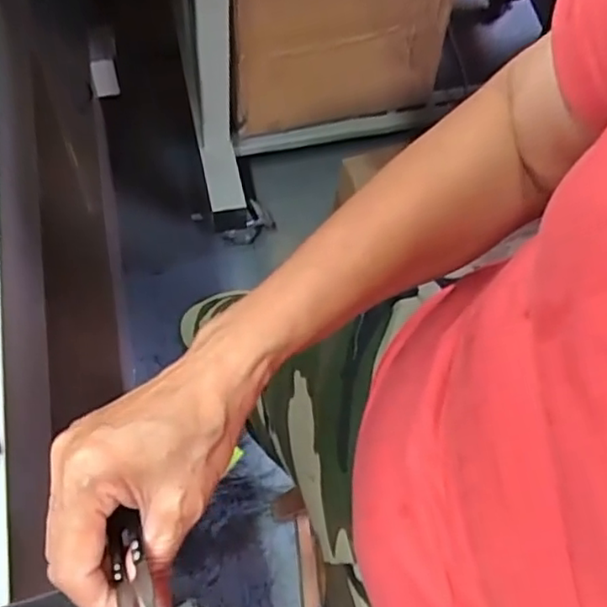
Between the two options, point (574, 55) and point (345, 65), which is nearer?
point (574, 55)

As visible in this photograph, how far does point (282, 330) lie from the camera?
30.5 cm

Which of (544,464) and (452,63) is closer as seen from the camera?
(544,464)

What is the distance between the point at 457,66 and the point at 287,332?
4.183 feet

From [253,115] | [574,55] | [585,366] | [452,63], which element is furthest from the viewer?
[452,63]

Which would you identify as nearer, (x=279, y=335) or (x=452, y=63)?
(x=279, y=335)

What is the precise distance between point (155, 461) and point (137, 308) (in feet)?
3.222

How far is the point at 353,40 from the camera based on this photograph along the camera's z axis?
1.116 meters

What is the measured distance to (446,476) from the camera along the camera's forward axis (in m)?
0.303

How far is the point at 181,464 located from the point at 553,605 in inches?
5.93

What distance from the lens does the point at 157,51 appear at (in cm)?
120.3

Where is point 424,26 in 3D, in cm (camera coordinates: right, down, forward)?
(19.5, -45.7, 117.5)

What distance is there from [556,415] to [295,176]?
1.117 m

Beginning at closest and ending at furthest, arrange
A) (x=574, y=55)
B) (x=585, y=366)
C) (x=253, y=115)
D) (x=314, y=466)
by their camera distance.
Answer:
(x=585, y=366) → (x=574, y=55) → (x=314, y=466) → (x=253, y=115)

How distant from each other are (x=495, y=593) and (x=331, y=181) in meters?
1.157

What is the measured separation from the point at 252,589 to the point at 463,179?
0.846 metres

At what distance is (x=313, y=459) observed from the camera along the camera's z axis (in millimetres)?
467

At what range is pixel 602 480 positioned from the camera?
22.3 cm

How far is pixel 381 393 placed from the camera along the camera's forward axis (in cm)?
40.8

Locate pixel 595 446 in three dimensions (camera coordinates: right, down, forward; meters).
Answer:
(0.098, 0.049, 0.227)

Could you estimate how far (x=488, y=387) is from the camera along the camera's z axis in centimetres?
29.1

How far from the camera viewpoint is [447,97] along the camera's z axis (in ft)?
4.280

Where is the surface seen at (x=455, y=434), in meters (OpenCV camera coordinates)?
(0.069, 0.061, 0.303)
